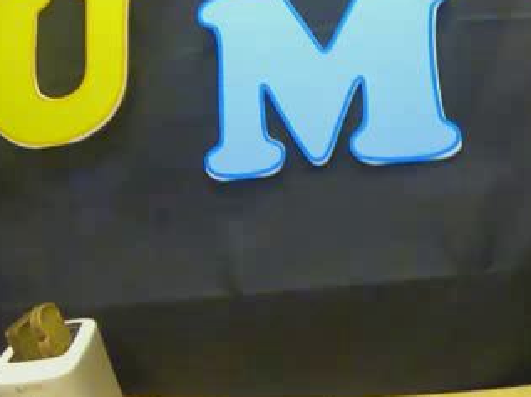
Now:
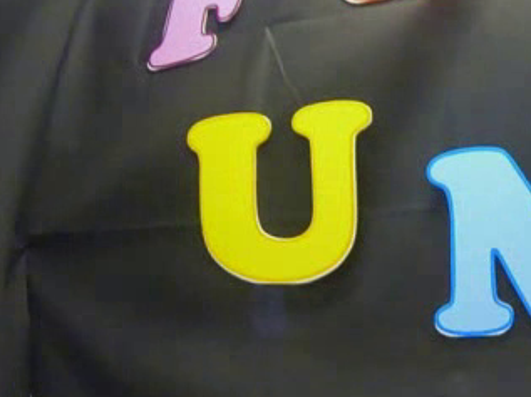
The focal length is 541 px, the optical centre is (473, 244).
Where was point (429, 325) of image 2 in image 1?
[200, 171]
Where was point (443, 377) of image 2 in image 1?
[217, 228]
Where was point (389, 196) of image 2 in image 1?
[164, 46]
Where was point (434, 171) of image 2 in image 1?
[205, 13]
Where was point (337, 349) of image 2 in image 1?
[112, 211]
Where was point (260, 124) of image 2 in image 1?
out of view
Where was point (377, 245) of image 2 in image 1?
[150, 95]
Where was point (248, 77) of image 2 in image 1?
out of view
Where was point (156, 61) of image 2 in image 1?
out of view
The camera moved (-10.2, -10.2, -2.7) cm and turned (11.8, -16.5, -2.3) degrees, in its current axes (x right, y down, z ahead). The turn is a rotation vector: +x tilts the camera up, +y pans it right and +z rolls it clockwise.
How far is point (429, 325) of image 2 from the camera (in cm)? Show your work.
Match in image 1: (200, 171)
Lens distortion: too large to triangulate
Estimated depth ≈ 76.1 cm
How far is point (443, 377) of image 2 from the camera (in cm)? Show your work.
Match in image 1: (217, 228)
Lens distortion: too large to triangulate
Estimated depth ≈ 74.8 cm
